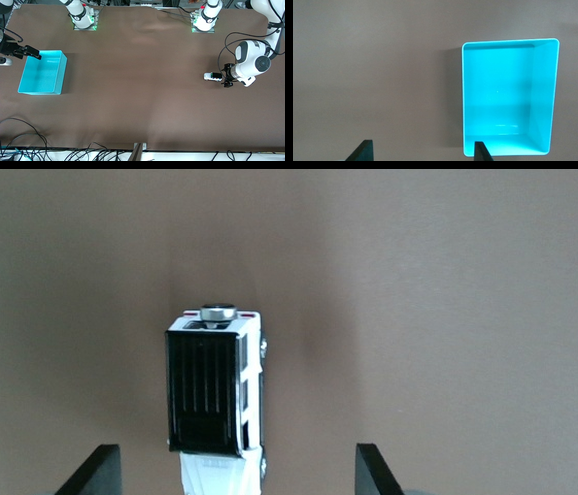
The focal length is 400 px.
Would you say the white jeep toy seen at column 215, row 407 is left or right of the gripper?
Answer:
left
Give the along-axis distance from the fingertip plane to the white jeep toy seen at column 215, row 407. Answer in cm. Leave out the unit.
Answer:
5.6
